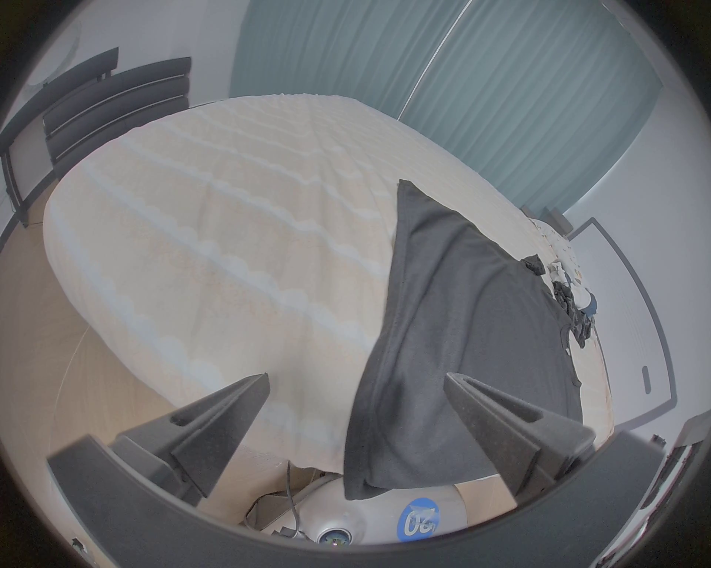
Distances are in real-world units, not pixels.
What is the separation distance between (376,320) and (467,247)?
236 mm

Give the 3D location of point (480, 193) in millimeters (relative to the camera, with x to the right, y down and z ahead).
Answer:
(511, -367, 650)

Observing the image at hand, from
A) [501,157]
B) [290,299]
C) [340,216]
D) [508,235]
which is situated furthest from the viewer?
[501,157]

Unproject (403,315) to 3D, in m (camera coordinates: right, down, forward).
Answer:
(0.043, 0.029, 0.169)

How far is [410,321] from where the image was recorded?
0.169m

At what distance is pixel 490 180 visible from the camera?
1.303 m

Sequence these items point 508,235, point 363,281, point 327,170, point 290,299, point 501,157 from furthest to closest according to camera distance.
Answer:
point 501,157
point 508,235
point 327,170
point 363,281
point 290,299

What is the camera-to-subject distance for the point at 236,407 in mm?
62

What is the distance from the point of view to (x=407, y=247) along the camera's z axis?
22.7cm

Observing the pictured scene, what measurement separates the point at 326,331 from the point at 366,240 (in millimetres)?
115

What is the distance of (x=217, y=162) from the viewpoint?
190 millimetres

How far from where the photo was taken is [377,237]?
0.732 feet

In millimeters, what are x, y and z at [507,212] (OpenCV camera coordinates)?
(721, -339, 730)

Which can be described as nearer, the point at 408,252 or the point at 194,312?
the point at 194,312

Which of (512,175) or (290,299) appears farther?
(512,175)

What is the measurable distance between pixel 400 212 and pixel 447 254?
91mm

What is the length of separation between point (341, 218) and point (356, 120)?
1.952ft

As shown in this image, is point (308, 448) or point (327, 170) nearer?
point (308, 448)

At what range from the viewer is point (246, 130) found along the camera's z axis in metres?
0.259

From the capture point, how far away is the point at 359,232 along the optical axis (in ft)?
0.708

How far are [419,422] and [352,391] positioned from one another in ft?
0.209

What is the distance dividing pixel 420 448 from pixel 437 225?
29.1 centimetres

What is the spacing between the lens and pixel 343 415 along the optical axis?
0.387 ft
